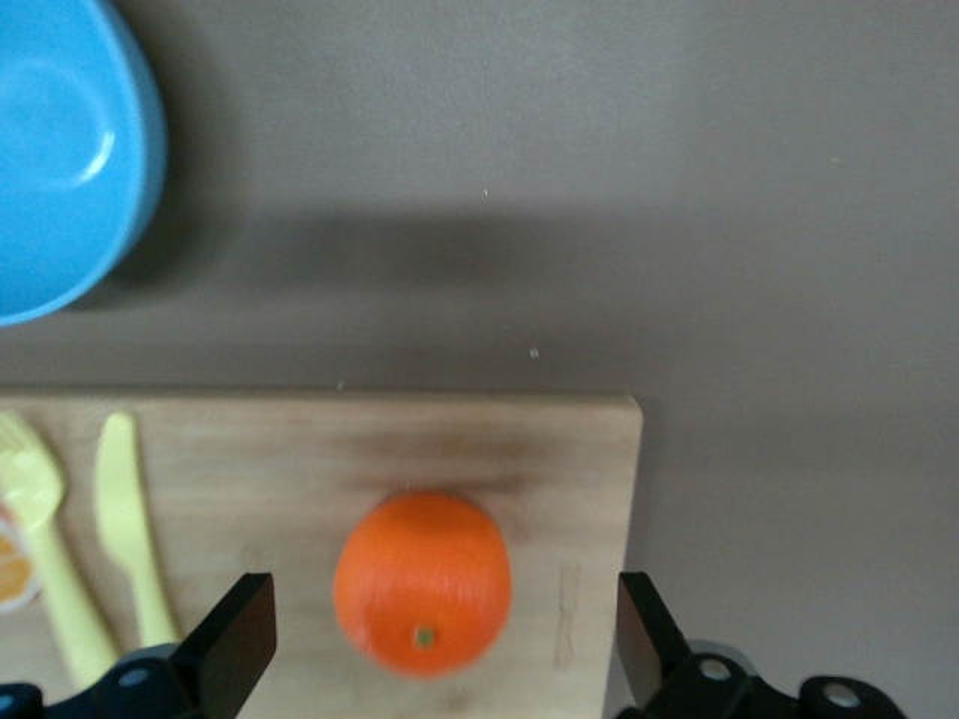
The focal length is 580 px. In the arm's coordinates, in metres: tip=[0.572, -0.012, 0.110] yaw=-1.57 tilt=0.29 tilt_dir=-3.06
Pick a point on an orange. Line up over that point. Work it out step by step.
Orange: at (421, 580)
Going straight down, the gripper lands at: (454, 425)
Offset right in the picture ≈ -0.013 m
Offset up in the picture ≈ -0.039 m
Picture right, in the arm's axes = (cos(yaw), sin(yaw)) = (cos(-1.57), sin(-1.57)) = (0.001, -1.000)
Picture up, in the arm's axes = (-sin(yaw), cos(yaw)) = (1.000, 0.001)
Move = offset right × picture right + offset up × picture up = -0.013 × (0.001, -1.000) + (-0.039) × (1.000, 0.001) = (-0.039, 0.013) m
Target = tip + move = (0.572, -0.012) + (-0.039, 0.013) = (0.533, 0.001) m
Length of the move = √((-0.039)² + 0.013²) = 0.041 m
Lined up to begin with (within 0.02 m)? 0.041 ≥ 0.02, so no
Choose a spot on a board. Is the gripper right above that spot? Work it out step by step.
Board: at (571, 465)
Going straight down, the gripper lands at: (454, 425)
Offset right in the picture ≈ 0.052 m
Offset up in the picture ≈ -0.022 m
Picture right, in the arm's axes = (cos(yaw), sin(yaw)) = (cos(-1.57), sin(-1.57)) = (0.001, -1.000)
Picture up, in the arm's axes = (-sin(yaw), cos(yaw)) = (1.000, 0.001)
Move = offset right × picture right + offset up × picture up = 0.052 × (0.001, -1.000) + (-0.022) × (1.000, 0.001) = (-0.022, -0.052) m
Target = tip + move = (0.572, -0.012) + (-0.022, -0.052) = (0.550, -0.064) m
Length of the move = √((-0.022)² + (-0.052)²) = 0.056 m
Lined up (within 0.02 m)? 0.056 ≥ 0.02, so no
